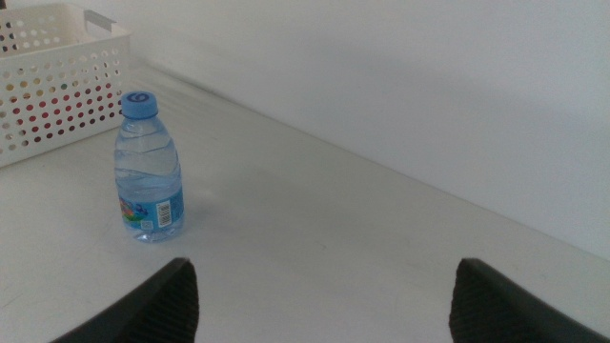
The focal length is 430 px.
distance camera to the bottle at [147, 165] (mm)	418
lateral correction for the bottle at [147, 165] (mm; positive means right)	-159
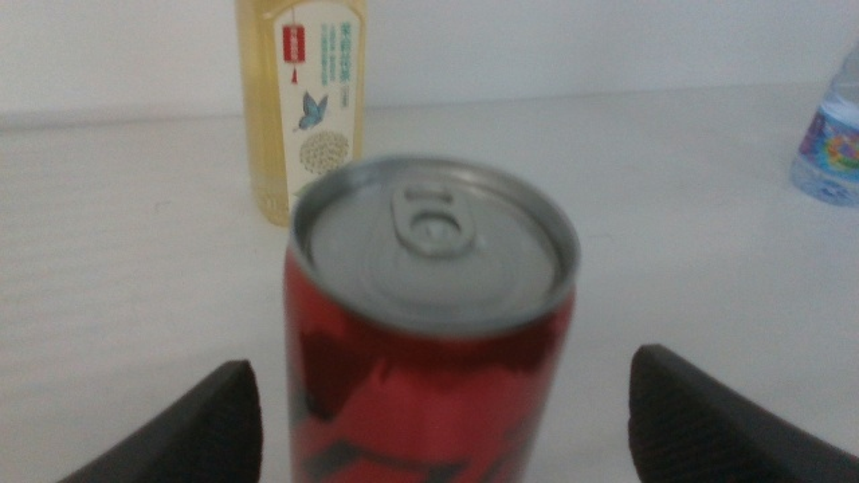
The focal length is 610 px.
distance camera to the can at [434, 248] (mm)	207
lateral correction for the can at [434, 248] (mm; count right as positive)	-3
